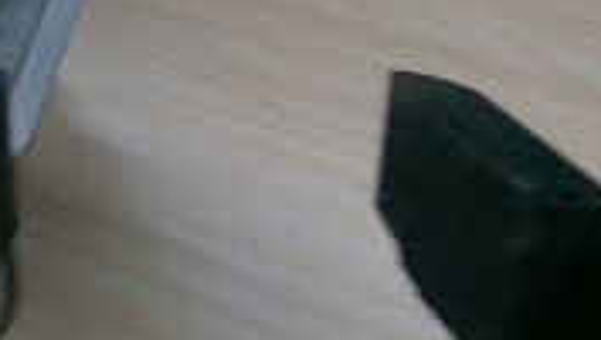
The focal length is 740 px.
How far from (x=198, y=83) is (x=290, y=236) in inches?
2.50

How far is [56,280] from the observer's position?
22.2cm

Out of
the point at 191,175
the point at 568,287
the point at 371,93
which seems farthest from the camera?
the point at 371,93

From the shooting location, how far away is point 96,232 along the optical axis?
23.1 centimetres

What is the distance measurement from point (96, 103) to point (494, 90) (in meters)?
0.138

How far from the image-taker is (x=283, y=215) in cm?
24.2

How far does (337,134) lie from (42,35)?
0.455ft

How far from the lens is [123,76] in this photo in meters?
0.258

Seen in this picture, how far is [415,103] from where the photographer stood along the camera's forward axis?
9.6 centimetres

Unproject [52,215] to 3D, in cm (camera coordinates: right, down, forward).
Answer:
(-7.9, 1.6, 23.1)

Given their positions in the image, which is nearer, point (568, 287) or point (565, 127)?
point (568, 287)

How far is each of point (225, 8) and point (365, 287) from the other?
0.114m

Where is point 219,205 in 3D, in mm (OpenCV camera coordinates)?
(-27, 11, 241)

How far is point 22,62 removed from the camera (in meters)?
0.130

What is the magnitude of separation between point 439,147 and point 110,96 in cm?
18.3

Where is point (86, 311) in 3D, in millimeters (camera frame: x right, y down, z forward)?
(-64, 43, 220)

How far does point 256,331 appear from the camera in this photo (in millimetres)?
225

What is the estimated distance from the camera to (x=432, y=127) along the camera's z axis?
92mm

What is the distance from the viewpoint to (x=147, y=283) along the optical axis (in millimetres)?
226

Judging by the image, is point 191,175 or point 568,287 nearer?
point 568,287

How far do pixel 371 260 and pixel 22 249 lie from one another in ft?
0.355

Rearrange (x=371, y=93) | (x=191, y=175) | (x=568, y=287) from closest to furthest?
(x=568, y=287), (x=191, y=175), (x=371, y=93)
